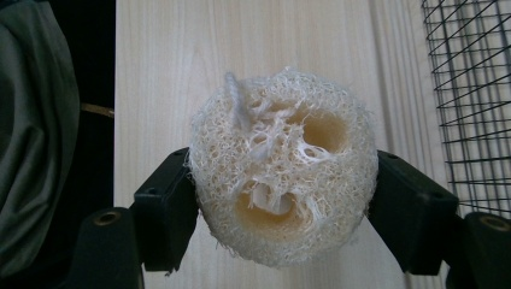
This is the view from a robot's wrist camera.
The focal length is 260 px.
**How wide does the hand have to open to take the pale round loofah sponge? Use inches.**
About 2.2 inches

